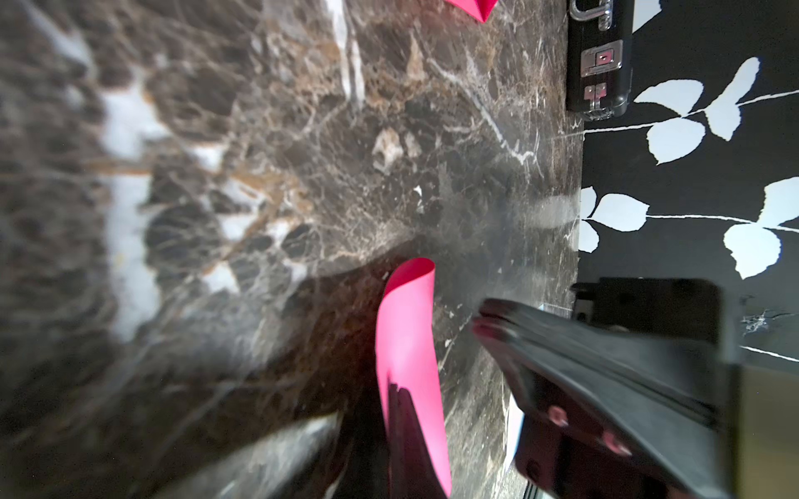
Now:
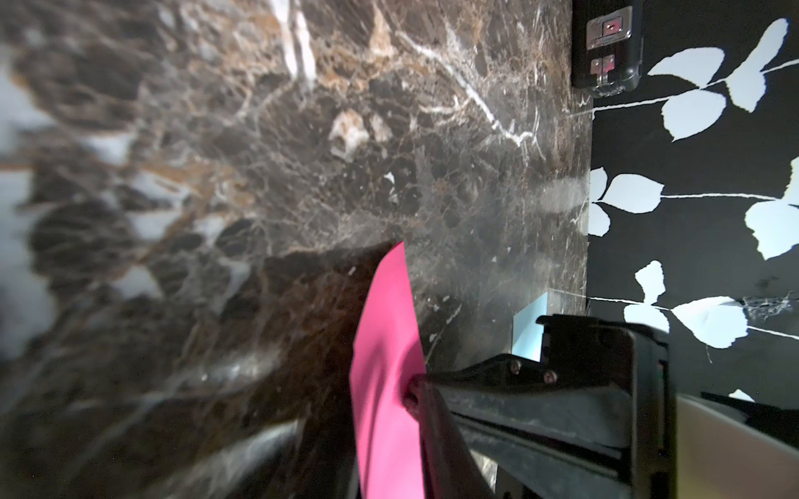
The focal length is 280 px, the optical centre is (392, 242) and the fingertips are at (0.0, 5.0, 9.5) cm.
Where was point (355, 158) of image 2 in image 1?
[392, 172]
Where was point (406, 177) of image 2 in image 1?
[431, 191]
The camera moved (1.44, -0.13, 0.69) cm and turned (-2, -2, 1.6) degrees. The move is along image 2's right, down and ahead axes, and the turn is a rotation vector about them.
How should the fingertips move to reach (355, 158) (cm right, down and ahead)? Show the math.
Match in image 1: (392, 172)
Lens distortion: small
Without the rotation = (392, 172) rotated by (2, 2, -1.6) degrees = (400, 161)
Parallax in x = 400 − 355 = 45 px
Pixels from centre = 400 − 392 = 8 px
Depth = (focal length × move right − pixels from centre × move ahead) / parallax = (280 × 1.44 − 8 × 0.69) / 45 = (403.2 − 5.52) / 45 = 397.68 / 45 = 8.8 cm
Right of the camera = (x − centre x) × depth / focal length = (355 − 392) × 8.8 / 280 = -1.2 cm
Down from the camera = (y − centre y) × depth / focal length = (158 − 242) × 8.8 / 280 = -2.6 cm
From the fingertips = (right, down, depth) − fingertips = (-1.2, -2.6, 8.8) − (0.0, 5.0, 9.5) = (-1.2, -7.6, -0.7) cm
Is that point where the fingertips would close? no
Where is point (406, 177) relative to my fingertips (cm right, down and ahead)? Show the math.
Match in image 1: (431, 191)
Lens distortion: small
Without the rotation = (431, 191) rotated by (2, 2, -1.6) degrees = (440, 179)
Parallax in x = 440 − 406 = 34 px
Pixels from centre = 440 − 392 = 48 px
Depth = (focal length × move right − pixels from centre × move ahead) / parallax = (280 × 1.44 − 48 × 0.69) / 34 = (403.2 − 33.12) / 34 = 370.08 / 34 = 10.9 cm
Right of the camera = (x − centre x) × depth / focal length = (406 − 392) × 10.9 / 280 = 0.5 cm
Down from the camera = (y − centre y) × depth / focal length = (177 − 242) × 10.9 / 280 = -2.5 cm
From the fingertips = (right, down, depth) − fingertips = (0.5, -2.5, 10.9) − (0.0, 5.0, 9.5) = (0.5, -7.5, 1.4) cm
Is that point where the fingertips would close? no
